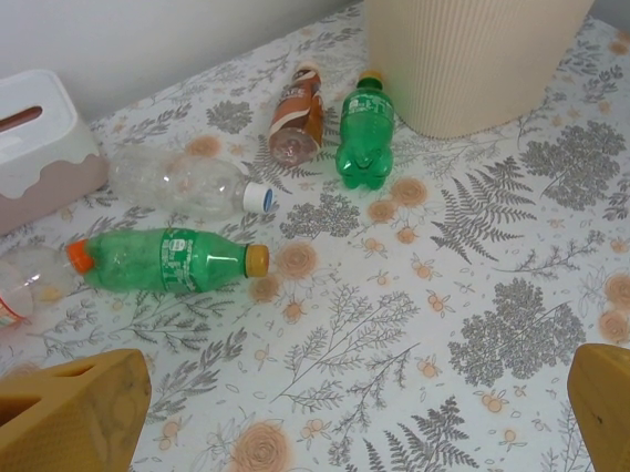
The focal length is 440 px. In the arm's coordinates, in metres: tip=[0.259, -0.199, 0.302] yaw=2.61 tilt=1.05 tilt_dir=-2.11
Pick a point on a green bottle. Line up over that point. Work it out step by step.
Green bottle: at (365, 156)
Going straight down, the gripper lands at: (357, 470)
Gap right in the picture ≈ 0.014 m
Gap up in the picture ≈ 0.276 m
Picture right, in the arm's axes = (cos(yaw), sin(yaw)) = (cos(2.61), sin(2.61)) = (-0.862, 0.507)
Picture up, in the arm's axes = (-sin(yaw), cos(yaw)) = (-0.507, -0.862)
Move = gap right × picture right + gap up × picture up = 0.014 × (-0.862, 0.507) + 0.276 × (-0.507, -0.862) = (-0.152, -0.231) m
Target = tip + move = (0.259, -0.199) + (-0.152, -0.231) = (0.107, -0.430) m
Length of the move = √((-0.152)² + (-0.231)²) = 0.277 m
Already lined up (within 0.02 m)? 0.277 ≥ 0.02, so no
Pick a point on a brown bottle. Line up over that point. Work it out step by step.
Brown bottle: at (296, 127)
Going straight down, the gripper lands at: (357, 470)
Gap right in the picture ≈ -0.060 m
Gap up in the picture ≈ 0.307 m
Picture right, in the arm's axes = (cos(yaw), sin(yaw)) = (cos(2.61), sin(2.61)) = (-0.862, 0.507)
Picture up, in the arm's axes = (-sin(yaw), cos(yaw)) = (-0.507, -0.862)
Move = gap right × picture right + gap up × picture up = -0.060 × (-0.862, 0.507) + 0.307 × (-0.507, -0.862) = (-0.104, -0.295) m
Target = tip + move = (0.259, -0.199) + (-0.104, -0.295) = (0.155, -0.494) m
Length of the move = √((-0.104)² + (-0.295)²) = 0.313 m
Already lined up (within 0.02 m)? 0.313 ≥ 0.02, so no
